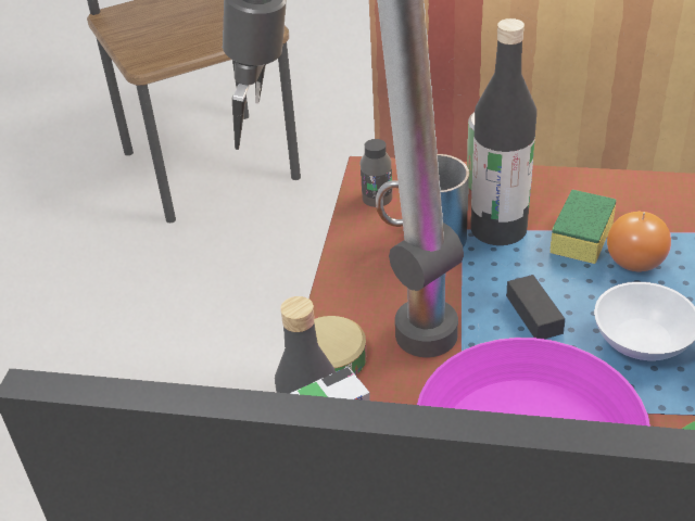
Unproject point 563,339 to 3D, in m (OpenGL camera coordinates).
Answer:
(0.256, -0.093, -1.168)

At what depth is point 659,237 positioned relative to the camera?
120.6cm

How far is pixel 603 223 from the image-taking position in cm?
126.4

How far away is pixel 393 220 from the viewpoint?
1.307 metres

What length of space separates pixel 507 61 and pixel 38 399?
0.797 meters

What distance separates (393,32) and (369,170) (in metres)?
0.430

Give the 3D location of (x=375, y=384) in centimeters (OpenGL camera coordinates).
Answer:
(3.2, -14.3, -113.0)

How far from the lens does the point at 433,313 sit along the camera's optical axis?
1129 millimetres

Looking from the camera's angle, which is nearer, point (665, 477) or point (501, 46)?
point (665, 477)

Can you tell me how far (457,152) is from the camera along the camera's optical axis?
1.806 m

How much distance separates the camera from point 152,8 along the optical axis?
2668 millimetres

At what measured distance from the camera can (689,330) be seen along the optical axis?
1.138 meters

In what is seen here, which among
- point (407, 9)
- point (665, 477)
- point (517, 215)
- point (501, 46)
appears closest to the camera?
point (665, 477)

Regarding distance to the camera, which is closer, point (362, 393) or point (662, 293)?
point (362, 393)

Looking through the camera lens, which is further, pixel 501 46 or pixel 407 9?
pixel 501 46

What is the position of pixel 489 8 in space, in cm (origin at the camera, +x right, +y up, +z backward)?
(23.2, 41.4, -161.2)

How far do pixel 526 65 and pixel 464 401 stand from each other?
2.527ft

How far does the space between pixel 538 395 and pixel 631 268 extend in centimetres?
23.8

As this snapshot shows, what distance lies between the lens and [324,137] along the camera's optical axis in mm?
2974

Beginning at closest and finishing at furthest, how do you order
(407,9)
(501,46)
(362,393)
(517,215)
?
(362,393), (407,9), (501,46), (517,215)

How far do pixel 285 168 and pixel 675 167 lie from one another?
53.22 inches

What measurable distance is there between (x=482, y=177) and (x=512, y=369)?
26.5 cm

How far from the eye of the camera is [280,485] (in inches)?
20.20
